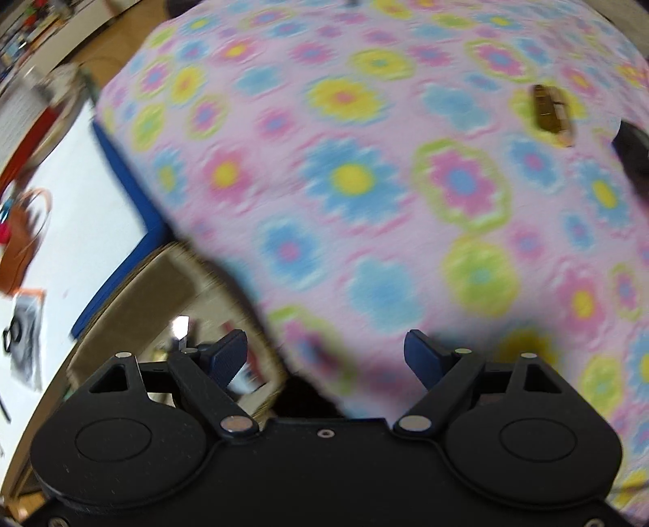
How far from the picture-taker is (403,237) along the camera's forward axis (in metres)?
0.190

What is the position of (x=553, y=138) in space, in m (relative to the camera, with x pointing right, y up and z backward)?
(0.201, 0.113, -0.197)

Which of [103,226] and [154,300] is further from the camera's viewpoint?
[103,226]

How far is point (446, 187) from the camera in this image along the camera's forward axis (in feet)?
0.636

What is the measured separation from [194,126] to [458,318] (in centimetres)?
27.6

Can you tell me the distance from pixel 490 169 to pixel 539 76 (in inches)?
6.62

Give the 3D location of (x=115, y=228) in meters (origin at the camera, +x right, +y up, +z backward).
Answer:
(-0.279, 0.049, -0.325)

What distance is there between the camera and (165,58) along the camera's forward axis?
28.5 cm

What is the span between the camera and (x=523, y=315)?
0.552ft

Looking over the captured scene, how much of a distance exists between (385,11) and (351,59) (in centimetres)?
13.0

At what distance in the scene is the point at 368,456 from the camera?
0.051 metres

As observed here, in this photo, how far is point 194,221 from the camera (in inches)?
9.71

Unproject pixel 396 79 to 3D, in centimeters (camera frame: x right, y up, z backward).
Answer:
(5.9, 16.1, -22.3)

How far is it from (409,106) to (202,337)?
322mm

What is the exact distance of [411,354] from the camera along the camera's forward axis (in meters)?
0.131

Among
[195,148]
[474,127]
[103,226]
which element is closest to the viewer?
[474,127]

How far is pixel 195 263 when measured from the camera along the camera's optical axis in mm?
261

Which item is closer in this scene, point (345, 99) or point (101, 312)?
point (345, 99)

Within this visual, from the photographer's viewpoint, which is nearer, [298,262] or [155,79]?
[298,262]

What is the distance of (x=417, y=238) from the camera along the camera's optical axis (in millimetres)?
189

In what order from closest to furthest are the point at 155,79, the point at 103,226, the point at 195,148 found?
the point at 195,148, the point at 155,79, the point at 103,226

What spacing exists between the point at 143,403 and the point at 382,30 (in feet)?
1.189

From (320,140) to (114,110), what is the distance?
344mm
